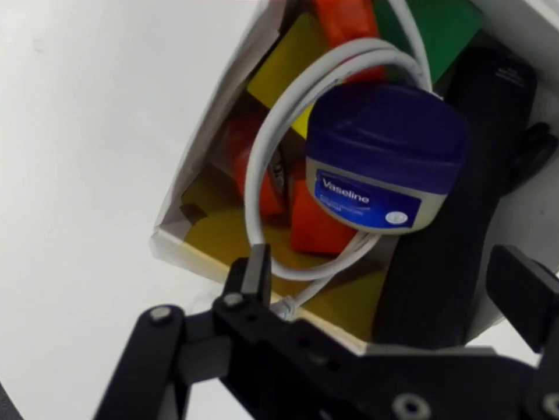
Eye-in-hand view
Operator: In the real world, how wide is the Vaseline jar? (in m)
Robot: 0.07 metres
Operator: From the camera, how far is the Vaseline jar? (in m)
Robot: 0.17 metres
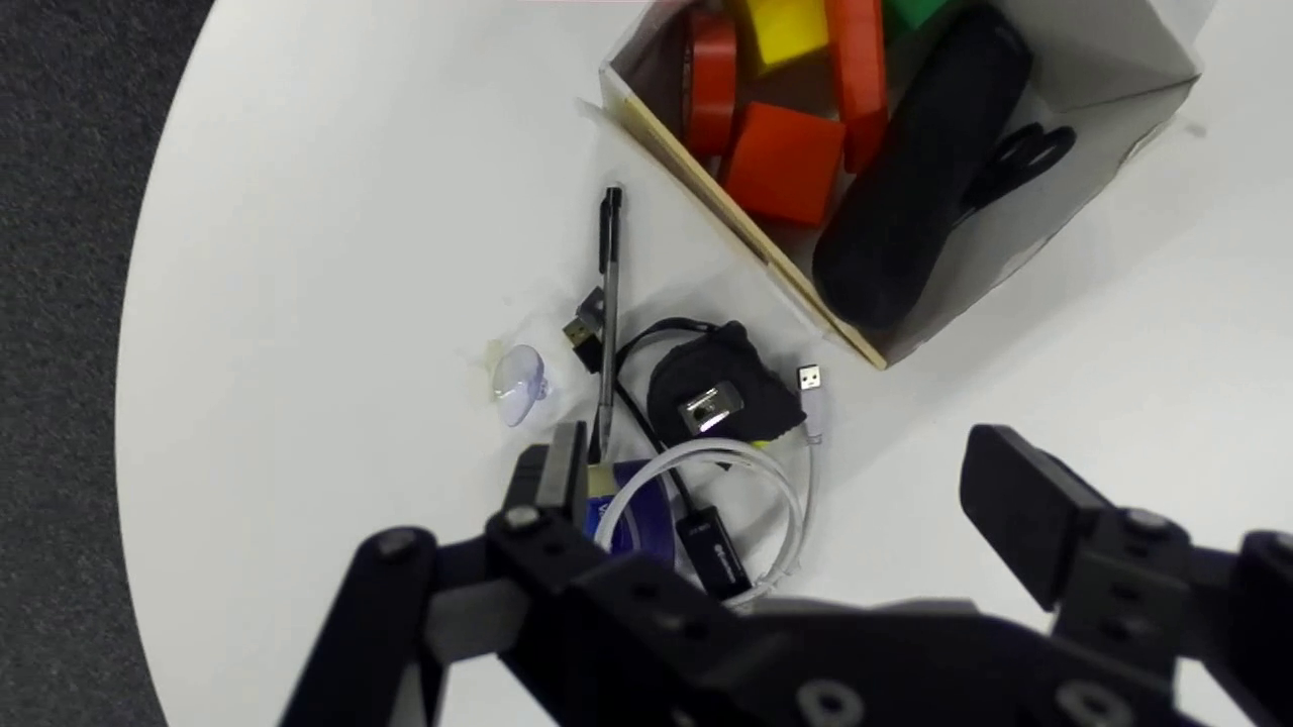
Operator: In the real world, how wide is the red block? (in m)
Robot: 0.05 metres
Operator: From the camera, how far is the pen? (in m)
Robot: 0.38 metres
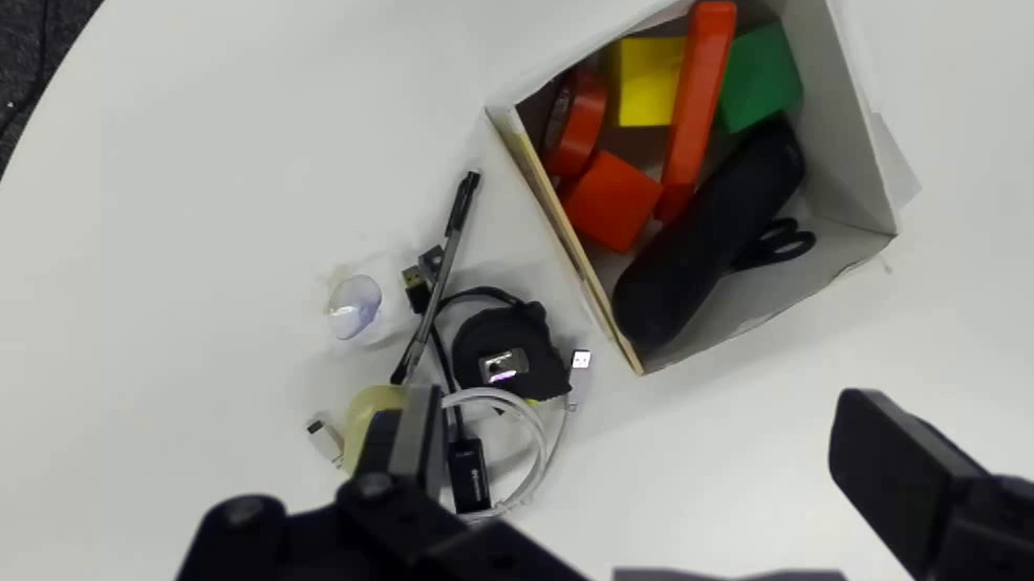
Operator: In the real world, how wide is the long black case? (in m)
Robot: 0.04 metres
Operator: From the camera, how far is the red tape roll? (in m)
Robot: 0.41 metres
